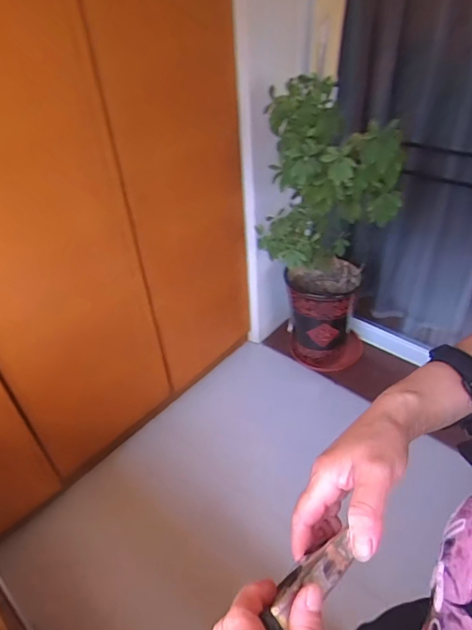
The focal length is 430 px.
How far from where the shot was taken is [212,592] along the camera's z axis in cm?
131.4

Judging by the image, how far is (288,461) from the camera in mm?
1563

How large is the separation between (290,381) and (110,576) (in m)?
0.87

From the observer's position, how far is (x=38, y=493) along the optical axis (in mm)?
1301

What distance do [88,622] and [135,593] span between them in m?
0.14

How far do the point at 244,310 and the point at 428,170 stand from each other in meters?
0.80

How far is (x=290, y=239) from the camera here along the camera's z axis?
1.39 metres

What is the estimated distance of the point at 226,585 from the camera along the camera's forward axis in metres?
1.33

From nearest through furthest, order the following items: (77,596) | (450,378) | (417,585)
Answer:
(450,378) → (417,585) → (77,596)

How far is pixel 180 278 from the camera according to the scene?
1514mm

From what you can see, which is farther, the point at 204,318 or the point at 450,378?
the point at 204,318

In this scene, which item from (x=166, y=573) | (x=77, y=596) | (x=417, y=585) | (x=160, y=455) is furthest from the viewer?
(x=160, y=455)

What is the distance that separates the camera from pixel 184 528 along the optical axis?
1424mm

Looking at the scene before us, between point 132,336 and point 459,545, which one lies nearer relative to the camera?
point 459,545

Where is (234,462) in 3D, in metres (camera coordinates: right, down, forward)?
(-0.005, 0.539, 1.572)

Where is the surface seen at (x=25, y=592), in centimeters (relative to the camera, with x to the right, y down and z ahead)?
(-56.0, 73.6, 114.2)

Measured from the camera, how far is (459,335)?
1906mm

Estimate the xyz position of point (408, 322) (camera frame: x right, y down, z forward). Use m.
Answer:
(0.763, 0.032, 1.900)

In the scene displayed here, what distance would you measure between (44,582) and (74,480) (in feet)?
0.98

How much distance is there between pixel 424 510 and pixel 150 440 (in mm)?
1093

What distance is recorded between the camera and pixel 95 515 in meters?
1.36

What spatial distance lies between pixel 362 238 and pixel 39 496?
1377 mm

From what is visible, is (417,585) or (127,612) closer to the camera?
(417,585)
